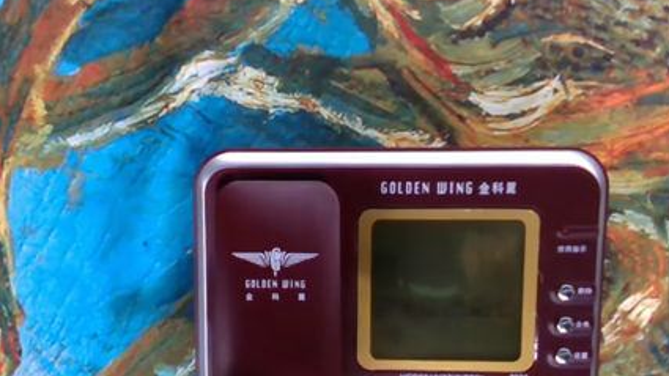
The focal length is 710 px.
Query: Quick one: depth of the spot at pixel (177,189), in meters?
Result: 0.348 m
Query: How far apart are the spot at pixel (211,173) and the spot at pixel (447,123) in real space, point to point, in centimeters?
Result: 13.4 cm
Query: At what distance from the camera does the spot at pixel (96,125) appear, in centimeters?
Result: 35.4 cm
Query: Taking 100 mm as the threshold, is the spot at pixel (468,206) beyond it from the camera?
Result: Yes
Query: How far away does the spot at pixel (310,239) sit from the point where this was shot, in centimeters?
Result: 28.9 cm
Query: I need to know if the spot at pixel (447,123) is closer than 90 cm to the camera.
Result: Yes
